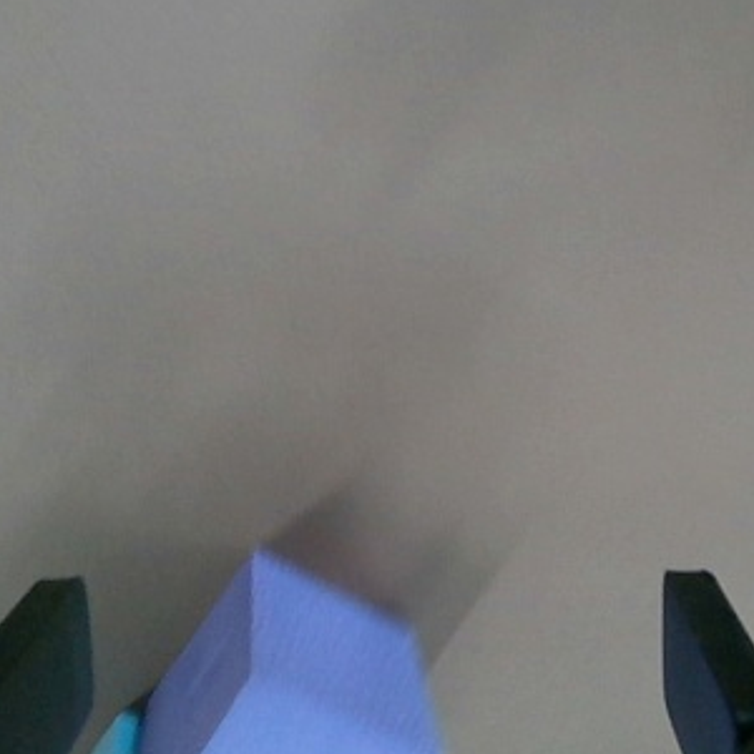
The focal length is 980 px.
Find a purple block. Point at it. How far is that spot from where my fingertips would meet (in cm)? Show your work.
Where the fingertips would meet: pixel (377, 589), depth ≈ 16.4 cm
Purple block: pixel (292, 720), depth ≈ 23.9 cm
Forward = object depth - fingertip depth = 23.9 - 16.4 = 7.5 cm
Right of the fingertips ≈ -2.6 cm
Down from the fingertips ≈ 6.0 cm
Distance = √(forward² + right² + down²) = √(7.5² + (-2.6)² + 6.0²) = 10.0 cm
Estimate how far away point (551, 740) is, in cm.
33.0
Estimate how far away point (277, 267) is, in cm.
27.5
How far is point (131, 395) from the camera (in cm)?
27.6
